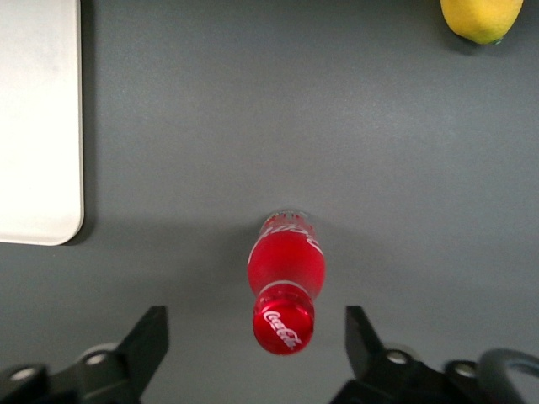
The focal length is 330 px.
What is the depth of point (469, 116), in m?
0.303
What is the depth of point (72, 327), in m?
0.343
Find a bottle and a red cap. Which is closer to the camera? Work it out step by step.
Bottle: pixel (285, 264), depth ~ 18.3 cm
Red cap: pixel (283, 320), depth ~ 14.5 cm
Comparison: 14.5 < 18.3
Closer to the camera: red cap
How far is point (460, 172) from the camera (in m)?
0.310
